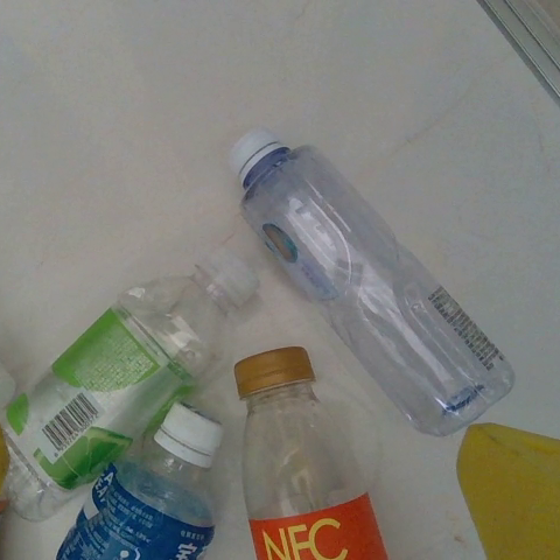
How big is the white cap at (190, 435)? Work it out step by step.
True span ≈ 2.8 cm
Endpoints: (165, 421), (216, 450)
Apparent span = √((216 − 165)² + (450 − 421)²) = 59 px
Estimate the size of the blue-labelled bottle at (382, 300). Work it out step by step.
True span ≈ 17.9 cm
Endpoints: (243, 136), (479, 414)
Apparent span = √((479 − 243)² + (414 − 136)²) = 365 px
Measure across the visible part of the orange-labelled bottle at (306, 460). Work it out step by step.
True span ≈ 5.2 cm
Endpoints: (243, 476), (348, 450)
Apparent span = √((348 − 243)² + (476 − 450)²) = 108 px
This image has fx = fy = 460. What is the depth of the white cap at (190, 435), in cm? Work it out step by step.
Depth = focal length × true span / apparent span = 460 × 2.8 / 59 = 21.8 cm
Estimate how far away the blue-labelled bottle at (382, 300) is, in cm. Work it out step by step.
Depth = focal length × true span / apparent span = 460 × 17.9 / 365 = 22.6 cm
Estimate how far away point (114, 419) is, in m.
0.213
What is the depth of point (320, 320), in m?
0.267
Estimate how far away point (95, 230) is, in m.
0.295
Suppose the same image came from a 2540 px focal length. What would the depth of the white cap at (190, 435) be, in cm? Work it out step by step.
Depth = focal length × true span / apparent span = 2540 × 2.8 / 59 = 120.5 cm
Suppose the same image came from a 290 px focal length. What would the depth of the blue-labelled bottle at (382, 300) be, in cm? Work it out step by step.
Depth = focal length × true span / apparent span = 290 × 17.9 / 365 = 14.2 cm
